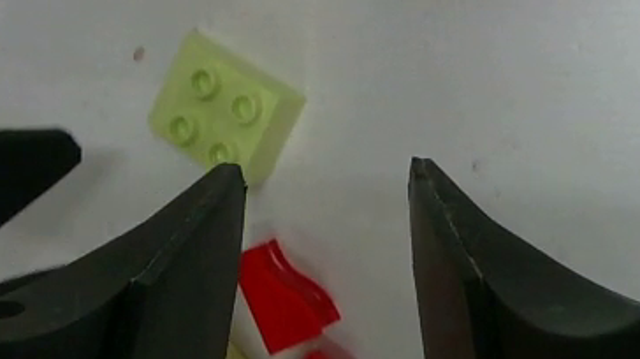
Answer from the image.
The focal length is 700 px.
Input: Imagine wiping the image blank with a sideways stroke beginning at the right border. Does the green lego near (218, 108) vanish ahead of the centre point?
Output: No
Input: If the photo were mistakenly rotated 180 degrees and then flipped top-to-bottom, which side of centre would the green lego near (218, 108) be on, left or right?
Output: Right
Input: If the robot must leave behind whichever item appears nearer the top of the photo, which of the green lego near (218, 108) or the red lego near (294, 310) does it take?
Output: The red lego
Input: If this photo were turned upside down, which would then appear higher in it: the green lego near (218, 108) or the red lego near (294, 310)?
Output: The red lego
